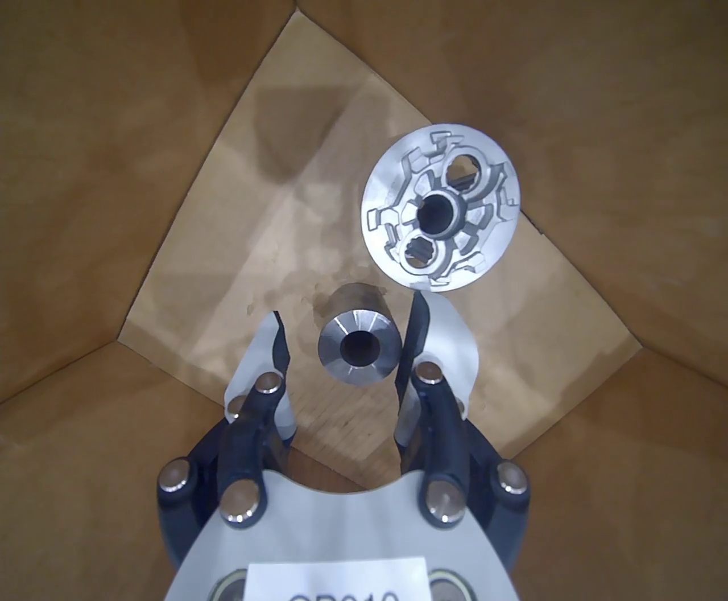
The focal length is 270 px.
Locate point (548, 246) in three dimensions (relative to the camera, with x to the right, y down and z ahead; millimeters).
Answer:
(112, -30, 153)

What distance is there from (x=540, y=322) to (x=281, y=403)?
0.164m

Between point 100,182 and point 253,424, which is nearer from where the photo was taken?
point 253,424

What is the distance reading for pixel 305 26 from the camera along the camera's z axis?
0.122 m

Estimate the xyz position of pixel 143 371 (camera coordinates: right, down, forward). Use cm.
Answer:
(-13.9, 4.8, 17.7)

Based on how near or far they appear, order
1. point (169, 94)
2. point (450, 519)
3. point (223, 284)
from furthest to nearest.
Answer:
point (223, 284)
point (169, 94)
point (450, 519)

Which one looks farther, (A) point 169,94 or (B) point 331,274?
(B) point 331,274

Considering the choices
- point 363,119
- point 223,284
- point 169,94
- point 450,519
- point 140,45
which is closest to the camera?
point 450,519

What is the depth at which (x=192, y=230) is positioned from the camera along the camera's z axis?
0.508 feet

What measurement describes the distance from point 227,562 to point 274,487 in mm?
15

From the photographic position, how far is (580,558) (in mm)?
137

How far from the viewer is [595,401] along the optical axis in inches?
7.12

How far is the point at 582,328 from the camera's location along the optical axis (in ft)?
0.558

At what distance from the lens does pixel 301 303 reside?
0.550 feet

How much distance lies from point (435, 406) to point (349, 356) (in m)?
0.053

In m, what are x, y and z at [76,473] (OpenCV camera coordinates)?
(-0.127, 0.080, 0.115)

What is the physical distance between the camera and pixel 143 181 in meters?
0.112

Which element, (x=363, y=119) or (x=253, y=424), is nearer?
(x=253, y=424)

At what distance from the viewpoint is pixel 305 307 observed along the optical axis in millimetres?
168

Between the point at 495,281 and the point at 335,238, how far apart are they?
3.88 inches

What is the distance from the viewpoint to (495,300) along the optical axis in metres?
0.165

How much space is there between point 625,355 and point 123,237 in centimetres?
30.7

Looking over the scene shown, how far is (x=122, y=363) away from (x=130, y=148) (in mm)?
140
